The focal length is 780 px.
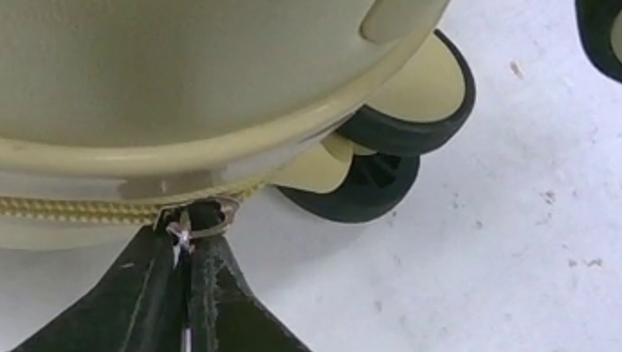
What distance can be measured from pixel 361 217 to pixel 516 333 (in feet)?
0.240

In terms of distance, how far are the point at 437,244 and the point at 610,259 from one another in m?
0.072

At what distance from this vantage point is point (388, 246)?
27.4 cm

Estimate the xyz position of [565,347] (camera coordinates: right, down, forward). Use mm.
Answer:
(88, 60, 288)

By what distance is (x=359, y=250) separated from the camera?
26.9 centimetres

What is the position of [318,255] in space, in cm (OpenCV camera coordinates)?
(0.2, 2.6, 26.3)

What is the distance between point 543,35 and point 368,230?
0.120m

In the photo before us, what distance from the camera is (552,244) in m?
0.299

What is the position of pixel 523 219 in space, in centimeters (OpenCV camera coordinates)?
(7.6, 1.6, 29.8)

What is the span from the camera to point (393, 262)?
273mm

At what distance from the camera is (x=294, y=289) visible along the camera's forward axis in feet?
0.843

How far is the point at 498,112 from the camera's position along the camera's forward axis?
0.308m

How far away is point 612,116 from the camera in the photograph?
1.076 ft

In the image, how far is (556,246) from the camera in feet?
0.982

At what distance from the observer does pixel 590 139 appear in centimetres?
32.1
